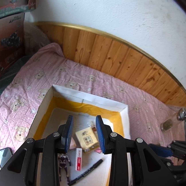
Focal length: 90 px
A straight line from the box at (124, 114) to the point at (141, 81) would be 37.0cm long.
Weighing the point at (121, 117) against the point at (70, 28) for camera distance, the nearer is the point at (121, 117).
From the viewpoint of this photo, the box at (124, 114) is 24.4cm away.
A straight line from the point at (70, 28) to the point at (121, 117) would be 48.8cm long.
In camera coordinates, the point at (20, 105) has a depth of 24.7cm.
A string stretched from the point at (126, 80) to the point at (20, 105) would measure 57.8cm.
